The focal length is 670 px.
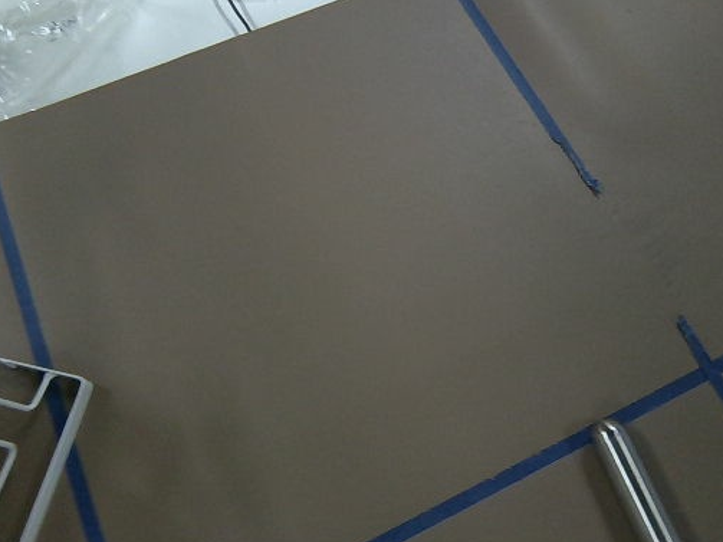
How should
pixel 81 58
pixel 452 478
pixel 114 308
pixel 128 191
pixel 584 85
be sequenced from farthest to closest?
pixel 81 58
pixel 584 85
pixel 128 191
pixel 114 308
pixel 452 478

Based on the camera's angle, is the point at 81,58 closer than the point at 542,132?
No

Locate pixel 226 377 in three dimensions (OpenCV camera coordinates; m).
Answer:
(-0.086, 0.068, 0.429)

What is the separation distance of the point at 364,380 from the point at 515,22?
32.0 cm

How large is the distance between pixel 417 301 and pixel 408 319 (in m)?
0.015

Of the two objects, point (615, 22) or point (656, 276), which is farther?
point (615, 22)

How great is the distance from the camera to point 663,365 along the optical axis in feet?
1.433

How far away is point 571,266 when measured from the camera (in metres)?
0.462

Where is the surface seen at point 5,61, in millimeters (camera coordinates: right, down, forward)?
(-337, -199, 647)

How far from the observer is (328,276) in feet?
1.493

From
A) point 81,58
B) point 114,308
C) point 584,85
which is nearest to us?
point 114,308

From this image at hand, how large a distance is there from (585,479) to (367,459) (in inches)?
5.37

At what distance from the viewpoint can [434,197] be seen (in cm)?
47.9

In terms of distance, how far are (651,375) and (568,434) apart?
7.1cm

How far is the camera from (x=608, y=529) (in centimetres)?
39.8

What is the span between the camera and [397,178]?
484mm

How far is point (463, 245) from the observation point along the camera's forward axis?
18.36 inches

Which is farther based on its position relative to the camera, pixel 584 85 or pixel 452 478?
pixel 584 85

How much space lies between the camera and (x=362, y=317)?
445mm

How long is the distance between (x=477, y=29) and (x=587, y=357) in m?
0.277

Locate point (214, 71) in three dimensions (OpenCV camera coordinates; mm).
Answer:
(-111, -152, 515)

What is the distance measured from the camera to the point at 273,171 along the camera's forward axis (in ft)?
1.585

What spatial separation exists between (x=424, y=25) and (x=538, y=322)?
259mm
